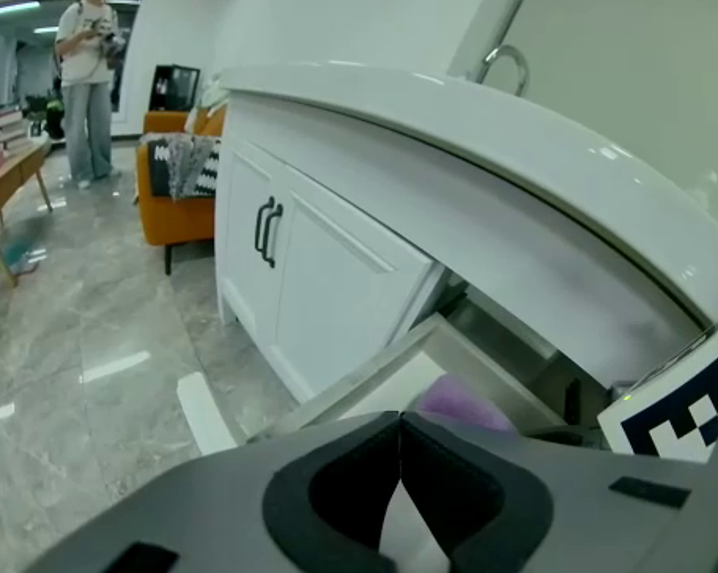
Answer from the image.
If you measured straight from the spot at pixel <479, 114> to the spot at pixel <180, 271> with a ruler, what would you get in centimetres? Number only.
123.5
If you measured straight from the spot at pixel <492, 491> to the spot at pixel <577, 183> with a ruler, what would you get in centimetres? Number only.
15.5
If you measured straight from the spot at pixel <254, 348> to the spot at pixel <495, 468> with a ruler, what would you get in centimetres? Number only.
87.2
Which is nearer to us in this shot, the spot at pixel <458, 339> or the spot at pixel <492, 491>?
spot at pixel <492, 491>
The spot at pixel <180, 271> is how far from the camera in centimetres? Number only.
98.1
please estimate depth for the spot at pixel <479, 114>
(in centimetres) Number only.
12.5
